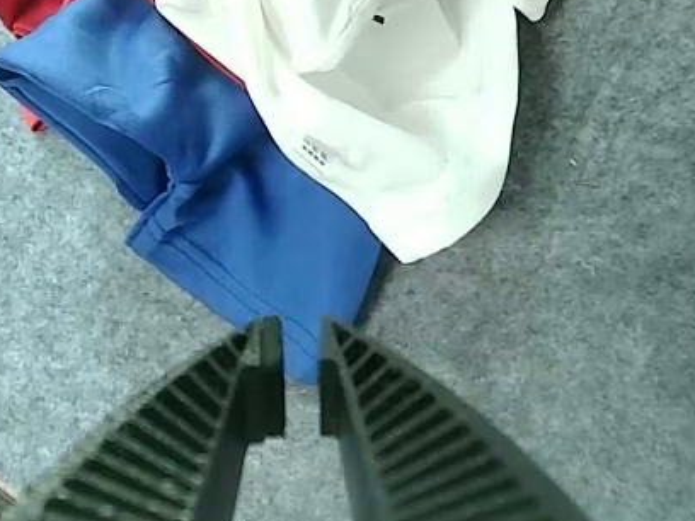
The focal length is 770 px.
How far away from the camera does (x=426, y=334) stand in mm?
287

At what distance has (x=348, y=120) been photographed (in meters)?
0.218

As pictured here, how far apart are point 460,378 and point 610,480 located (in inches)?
2.31

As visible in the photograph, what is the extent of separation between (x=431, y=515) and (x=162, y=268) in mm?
242

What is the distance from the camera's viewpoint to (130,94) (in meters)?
0.256

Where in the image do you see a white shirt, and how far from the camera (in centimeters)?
(382, 4), 22.6 centimeters

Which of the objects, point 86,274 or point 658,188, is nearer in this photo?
point 658,188

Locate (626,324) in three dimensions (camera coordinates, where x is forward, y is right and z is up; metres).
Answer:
(0.269, 0.096, -0.022)

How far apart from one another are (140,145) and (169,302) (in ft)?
0.235

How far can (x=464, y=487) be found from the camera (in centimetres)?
8.7

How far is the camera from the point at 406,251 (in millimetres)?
245

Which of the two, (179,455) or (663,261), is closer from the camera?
(179,455)

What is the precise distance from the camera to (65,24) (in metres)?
0.259

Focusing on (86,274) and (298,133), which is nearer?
(298,133)

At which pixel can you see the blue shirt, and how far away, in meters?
(212, 196), 0.303 meters

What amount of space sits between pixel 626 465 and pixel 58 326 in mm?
228

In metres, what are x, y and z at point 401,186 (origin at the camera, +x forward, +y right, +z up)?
(0.229, 0.016, 0.022)

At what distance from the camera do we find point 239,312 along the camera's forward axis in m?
0.299

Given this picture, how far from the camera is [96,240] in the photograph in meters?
0.325
